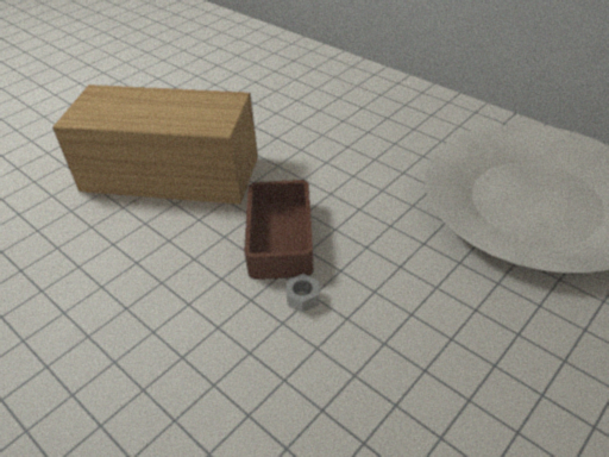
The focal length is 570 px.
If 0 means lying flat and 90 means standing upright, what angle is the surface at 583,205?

0°

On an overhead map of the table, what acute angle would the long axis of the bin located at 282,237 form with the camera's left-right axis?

88°

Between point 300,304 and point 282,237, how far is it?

6.3cm

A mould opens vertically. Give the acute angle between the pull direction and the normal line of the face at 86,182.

90°

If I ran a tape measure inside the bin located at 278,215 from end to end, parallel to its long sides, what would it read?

6.7cm

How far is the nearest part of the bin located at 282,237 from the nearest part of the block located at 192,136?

0.9cm

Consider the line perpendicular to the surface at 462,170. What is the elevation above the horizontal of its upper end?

68°

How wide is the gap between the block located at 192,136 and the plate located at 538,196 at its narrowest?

13.0cm

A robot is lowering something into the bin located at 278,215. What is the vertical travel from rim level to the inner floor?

1.8cm

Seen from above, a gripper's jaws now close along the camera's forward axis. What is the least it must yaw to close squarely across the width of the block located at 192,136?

9°

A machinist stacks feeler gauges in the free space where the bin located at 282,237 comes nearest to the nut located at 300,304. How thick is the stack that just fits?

0.6cm

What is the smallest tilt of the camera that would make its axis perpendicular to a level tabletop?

46°

